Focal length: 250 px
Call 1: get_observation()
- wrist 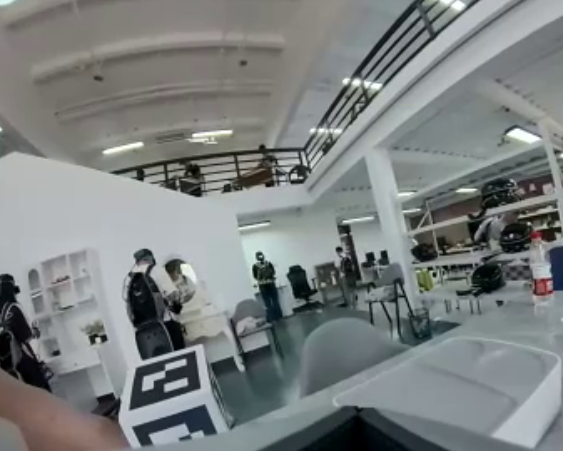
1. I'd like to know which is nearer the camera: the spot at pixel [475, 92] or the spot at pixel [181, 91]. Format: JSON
{"value": "spot at pixel [475, 92]"}
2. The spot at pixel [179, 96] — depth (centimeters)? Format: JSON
{"value_cm": 677}
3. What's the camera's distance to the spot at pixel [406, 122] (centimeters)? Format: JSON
{"value_cm": 268}
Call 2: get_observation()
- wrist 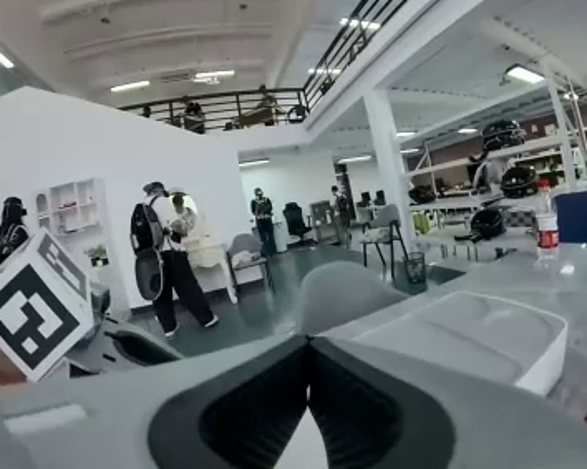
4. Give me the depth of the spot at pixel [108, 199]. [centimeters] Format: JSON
{"value_cm": 297}
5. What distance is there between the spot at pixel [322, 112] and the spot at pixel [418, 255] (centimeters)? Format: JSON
{"value_cm": 326}
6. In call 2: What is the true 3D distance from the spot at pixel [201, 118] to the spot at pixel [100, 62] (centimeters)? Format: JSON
{"value_cm": 392}
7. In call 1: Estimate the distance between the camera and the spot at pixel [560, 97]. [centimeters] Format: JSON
{"value_cm": 203}
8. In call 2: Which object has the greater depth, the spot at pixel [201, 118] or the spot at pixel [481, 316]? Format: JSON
{"value": "spot at pixel [201, 118]"}
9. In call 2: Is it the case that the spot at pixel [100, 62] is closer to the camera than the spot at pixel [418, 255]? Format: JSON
{"value": false}
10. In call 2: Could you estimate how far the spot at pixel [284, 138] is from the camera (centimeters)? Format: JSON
{"value_cm": 519}
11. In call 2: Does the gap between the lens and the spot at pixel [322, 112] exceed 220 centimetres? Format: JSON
{"value": true}
